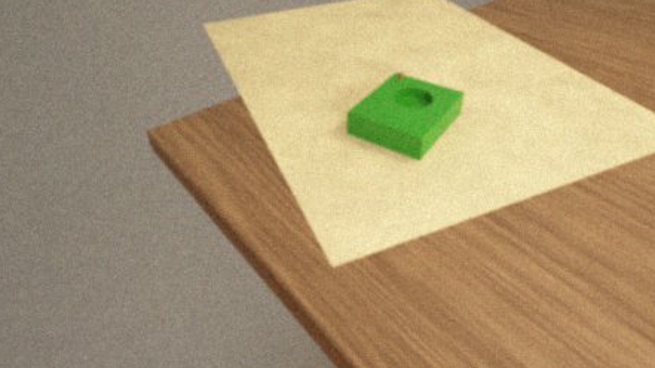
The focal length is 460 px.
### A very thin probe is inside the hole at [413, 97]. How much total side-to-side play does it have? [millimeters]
44 mm.

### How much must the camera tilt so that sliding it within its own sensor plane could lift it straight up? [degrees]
41 deg.

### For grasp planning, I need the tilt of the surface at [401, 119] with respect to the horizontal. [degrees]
0 deg.

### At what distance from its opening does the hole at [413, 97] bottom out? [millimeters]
11 mm.

